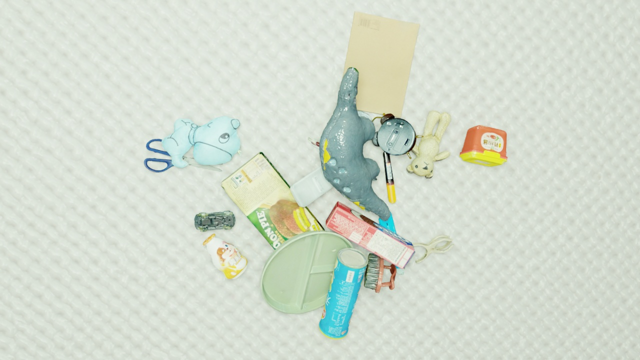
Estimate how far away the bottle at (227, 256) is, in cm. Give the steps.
Edge pixels: (206, 238), (242, 274)
Real span parallel to the image plane ≈ 11.3 cm
Span in the image = √((242 - 206)² + (274 - 238)²) = 51 px
Focal length ≈ 460 px
Depth = focal length × real span / span in the image = 460 × 11.3 / 51 = 101.9 cm
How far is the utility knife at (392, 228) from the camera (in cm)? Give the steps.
Edge pixels: (386, 220), (401, 274)
Real span parallel to the image plane ≈ 13.3 cm
Span in the image = √((401 - 386)² + (274 - 220)²) = 56 px
Depth = focal length × real span / span in the image = 460 × 13.3 / 56 = 109.2 cm
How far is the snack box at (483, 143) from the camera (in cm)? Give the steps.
Edge pixels: (460, 152), (506, 152)
Real span parallel to the image plane ≈ 10.6 cm
Span in the image = 506 - 460 = 46 px
Depth = focal length × real span / span in the image = 460 × 10.6 / 46 = 106.0 cm
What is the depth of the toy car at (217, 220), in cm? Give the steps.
Edge pixels: (194, 223), (235, 220)
Real span parallel to the image plane ≈ 9.3 cm
Span in the image = √((235 - 194)² + (223 - 220)²) = 41 px
Depth = focal length × real span / span in the image = 460 × 9.3 / 41 = 104.3 cm
